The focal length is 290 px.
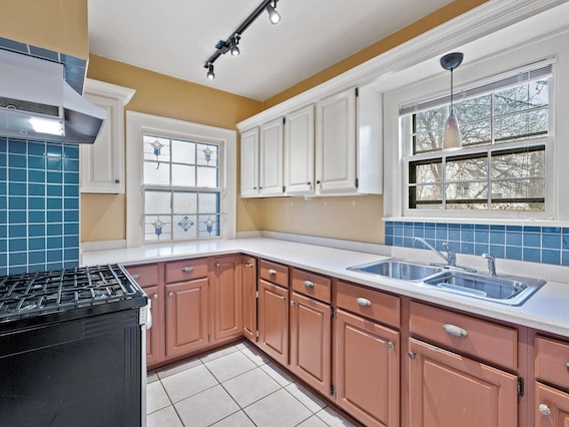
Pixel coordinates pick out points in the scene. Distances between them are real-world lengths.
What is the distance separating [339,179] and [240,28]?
1327mm

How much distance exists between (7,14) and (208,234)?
7.72 ft

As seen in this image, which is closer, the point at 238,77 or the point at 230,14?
the point at 230,14

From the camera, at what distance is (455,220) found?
183 cm

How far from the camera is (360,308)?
64.9 inches

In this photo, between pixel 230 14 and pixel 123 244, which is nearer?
pixel 230 14

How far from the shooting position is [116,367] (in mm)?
1331

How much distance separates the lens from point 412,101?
6.88 ft

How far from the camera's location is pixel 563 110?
4.74 feet

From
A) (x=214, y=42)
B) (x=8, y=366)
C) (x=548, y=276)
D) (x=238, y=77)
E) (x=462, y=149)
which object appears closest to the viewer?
(x=8, y=366)

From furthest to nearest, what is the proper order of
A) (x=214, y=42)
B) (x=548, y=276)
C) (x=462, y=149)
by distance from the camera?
(x=214, y=42) → (x=462, y=149) → (x=548, y=276)

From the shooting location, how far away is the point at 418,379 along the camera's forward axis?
1.37 m

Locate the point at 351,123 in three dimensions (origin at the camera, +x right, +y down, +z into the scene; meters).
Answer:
(0.50, -0.66, 2.13)

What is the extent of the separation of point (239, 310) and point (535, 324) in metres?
2.20

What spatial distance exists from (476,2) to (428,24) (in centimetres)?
30

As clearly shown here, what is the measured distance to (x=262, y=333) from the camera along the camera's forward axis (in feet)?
8.06

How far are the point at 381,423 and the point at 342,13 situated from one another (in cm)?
254

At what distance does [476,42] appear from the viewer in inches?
60.6

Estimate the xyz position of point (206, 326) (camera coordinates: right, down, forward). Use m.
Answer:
(-0.66, 0.97, 2.54)

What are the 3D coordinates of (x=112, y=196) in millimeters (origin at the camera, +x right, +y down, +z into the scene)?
(-1547, -149, 2722)

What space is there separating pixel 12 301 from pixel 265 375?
1658mm

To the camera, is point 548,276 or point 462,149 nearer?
point 548,276

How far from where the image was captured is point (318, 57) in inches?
102
